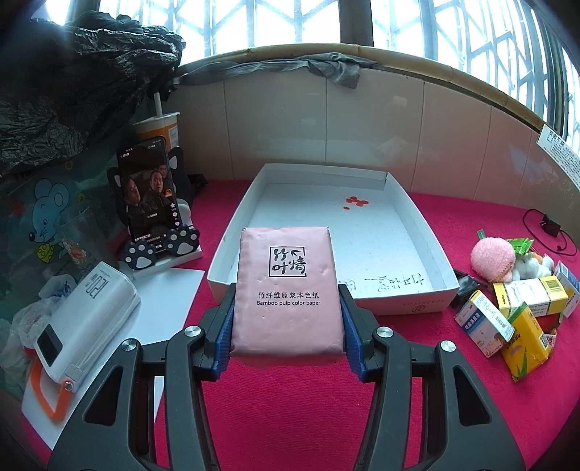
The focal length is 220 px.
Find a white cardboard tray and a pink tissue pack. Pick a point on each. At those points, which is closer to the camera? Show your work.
White cardboard tray: at (391, 262), depth ≈ 26.0 cm
Pink tissue pack: at (286, 311), depth ≈ 9.2 cm
Depths: 9.2 < 26.0
Answer: pink tissue pack
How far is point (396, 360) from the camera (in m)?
0.061
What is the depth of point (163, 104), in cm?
37.1
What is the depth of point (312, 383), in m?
0.152
